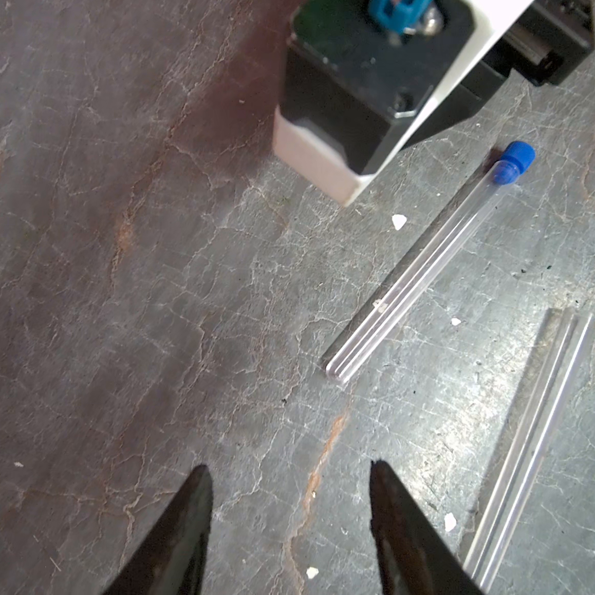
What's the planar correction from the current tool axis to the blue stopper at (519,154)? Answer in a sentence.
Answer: Aligning the claw with the blue stopper at (519,154) in the gripper frame takes 12.6 cm right and 6.2 cm up.
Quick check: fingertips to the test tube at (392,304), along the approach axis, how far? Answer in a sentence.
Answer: Measured along the approach axis, the fingertips are short of the test tube at (392,304) by 11.4 cm.
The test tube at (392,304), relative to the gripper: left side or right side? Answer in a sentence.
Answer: The side of the gripper that the test tube at (392,304) is on is the right.
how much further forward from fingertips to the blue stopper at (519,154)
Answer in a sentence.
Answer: The fingertips would draw level with the blue stopper at (519,154) after a forward move of 14.0 cm.
